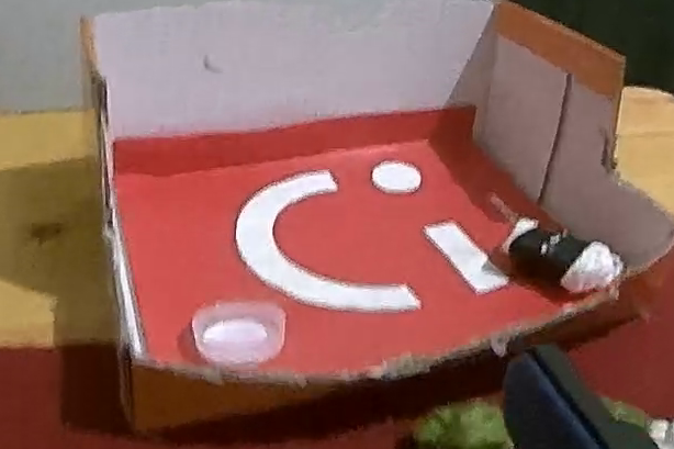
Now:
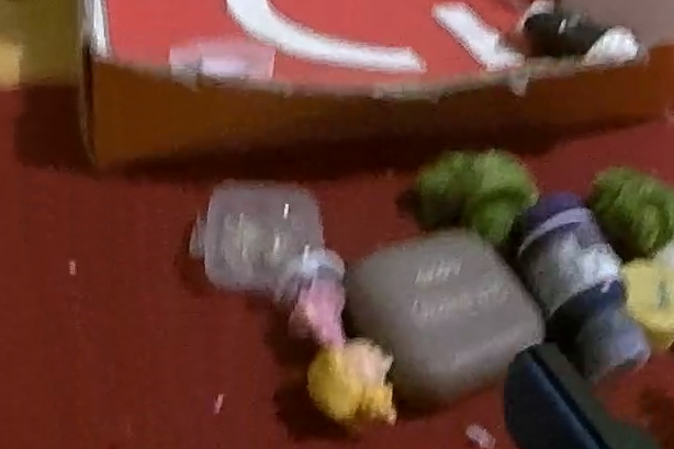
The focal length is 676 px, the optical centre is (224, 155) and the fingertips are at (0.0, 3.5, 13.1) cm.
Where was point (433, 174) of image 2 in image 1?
[426, 425]
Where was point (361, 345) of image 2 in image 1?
out of view
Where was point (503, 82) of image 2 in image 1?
[486, 347]
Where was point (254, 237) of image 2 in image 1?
out of view
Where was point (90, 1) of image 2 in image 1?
[123, 296]
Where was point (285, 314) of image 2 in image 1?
out of view
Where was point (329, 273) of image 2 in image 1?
out of view
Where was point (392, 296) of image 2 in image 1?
out of view
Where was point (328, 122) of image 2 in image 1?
[337, 393]
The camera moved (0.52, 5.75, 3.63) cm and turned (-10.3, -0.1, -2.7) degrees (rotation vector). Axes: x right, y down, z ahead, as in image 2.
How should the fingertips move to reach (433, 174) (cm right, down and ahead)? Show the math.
Match in image 1: (426, 425)
Lens distortion: too large to triangulate
Estimated depth ≈ 21.6 cm
Right of the camera ≈ 6.9 cm
Down from the camera ≈ 0.6 cm
From the fingertips = (right, down, depth) − fingertips = (6.9, 0.6, 21.6) − (0.0, 3.5, 13.1) = (6.9, -2.9, 8.5) cm
Would the fingertips close on that exact spot? no
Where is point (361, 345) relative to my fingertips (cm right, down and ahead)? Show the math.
Match in image 1: out of view, so can't triangulate
Estimated depth ≈ 16.1 cm
Right of the camera ≈ 3.4 cm
Down from the camera ≈ 4.7 cm
From the fingertips = (right, down, depth) − fingertips = (3.4, 4.7, 16.1) − (0.0, 3.5, 13.1) = (3.4, 1.2, 3.0) cm
Would the fingertips close on that exact spot? no
